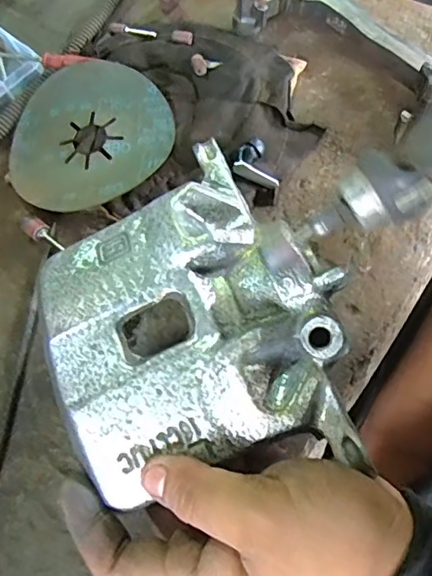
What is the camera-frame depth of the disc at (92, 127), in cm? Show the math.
Edge pixels: (12, 136), (175, 135)
Actual size across the view ≈ 10.7 cm
Apparent size = √((175 - 12)² + (136 - 135)²) = 163 px
Focal length ≈ 530 px
Depth = focal length × actual size / apparent size = 530 × 10.7 / 163 = 34.8 cm
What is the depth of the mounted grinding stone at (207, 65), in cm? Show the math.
Edge pixels: (190, 64), (222, 64)
Actual size across the view ≈ 2.2 cm
Apparent size = 222 - 190 = 32 px
Depth = focal length × actual size / apparent size = 530 × 2.2 / 32 = 36.4 cm
